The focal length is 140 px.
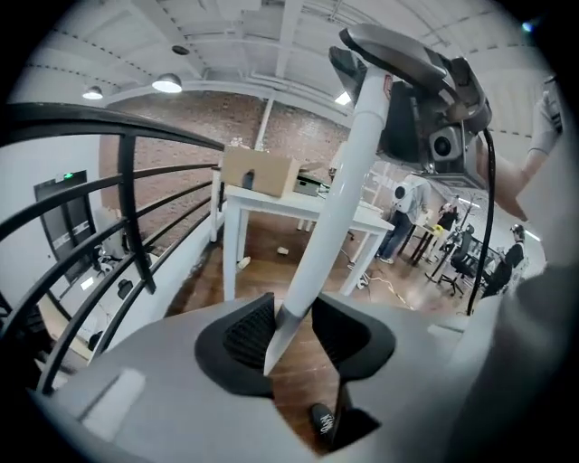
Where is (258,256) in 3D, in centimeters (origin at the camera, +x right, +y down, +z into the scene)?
(-32.0, 28.9, 134.5)

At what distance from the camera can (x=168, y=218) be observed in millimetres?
3188

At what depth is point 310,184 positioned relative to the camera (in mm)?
677

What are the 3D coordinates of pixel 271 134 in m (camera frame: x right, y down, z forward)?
(-0.417, -2.169, 2.779)

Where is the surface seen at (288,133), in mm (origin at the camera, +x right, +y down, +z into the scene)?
(-41, -2221, 2824)

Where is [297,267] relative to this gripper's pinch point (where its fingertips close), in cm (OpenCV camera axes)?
(6.6, 34.5, 123.5)

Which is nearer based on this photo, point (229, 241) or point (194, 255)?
point (229, 241)

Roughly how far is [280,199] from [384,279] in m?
1.763

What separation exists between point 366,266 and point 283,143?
3.163 meters

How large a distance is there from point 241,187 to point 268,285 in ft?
2.771

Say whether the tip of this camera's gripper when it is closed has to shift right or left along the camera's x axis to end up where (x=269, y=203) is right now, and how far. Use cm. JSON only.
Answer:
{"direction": "left", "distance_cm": 8.3}

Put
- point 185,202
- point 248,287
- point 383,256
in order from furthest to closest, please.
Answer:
point 185,202
point 383,256
point 248,287

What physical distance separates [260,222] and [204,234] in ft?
3.111

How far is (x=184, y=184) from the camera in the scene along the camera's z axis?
293.3 cm

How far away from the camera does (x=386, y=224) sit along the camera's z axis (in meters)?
0.632

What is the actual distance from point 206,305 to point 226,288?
27.7 centimetres

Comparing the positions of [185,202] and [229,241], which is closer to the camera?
[229,241]

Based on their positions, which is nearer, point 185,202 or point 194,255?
point 194,255

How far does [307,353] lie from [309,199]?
2.819 ft

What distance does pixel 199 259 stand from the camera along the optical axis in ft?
3.486

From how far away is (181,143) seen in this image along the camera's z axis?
8.198 feet

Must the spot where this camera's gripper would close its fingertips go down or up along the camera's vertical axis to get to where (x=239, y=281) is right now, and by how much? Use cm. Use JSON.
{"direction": "down", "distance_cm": 37.1}

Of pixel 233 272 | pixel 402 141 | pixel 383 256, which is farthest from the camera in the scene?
pixel 383 256

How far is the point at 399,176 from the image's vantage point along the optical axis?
370.3 cm

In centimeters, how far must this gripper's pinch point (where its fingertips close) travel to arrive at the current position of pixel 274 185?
38.0

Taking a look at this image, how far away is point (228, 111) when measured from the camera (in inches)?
94.96

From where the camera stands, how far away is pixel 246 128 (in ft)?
8.745
